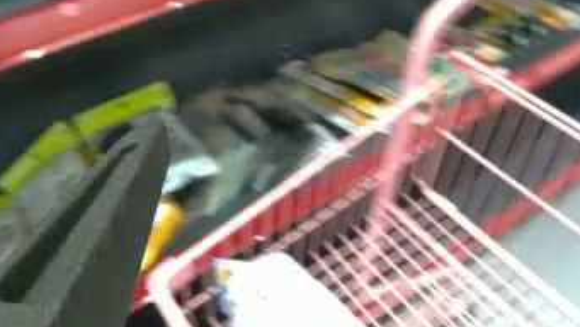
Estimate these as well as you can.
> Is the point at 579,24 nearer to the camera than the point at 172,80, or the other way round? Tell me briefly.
The point at 172,80.
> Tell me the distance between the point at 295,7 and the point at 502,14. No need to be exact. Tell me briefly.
My estimate is 50 centimeters.
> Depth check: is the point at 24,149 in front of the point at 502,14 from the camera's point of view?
yep
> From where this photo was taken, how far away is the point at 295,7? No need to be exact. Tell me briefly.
Roughly 102 centimeters from the viewpoint.
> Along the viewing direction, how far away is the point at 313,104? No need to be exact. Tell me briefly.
Roughly 102 centimeters.
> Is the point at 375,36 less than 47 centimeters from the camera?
nope
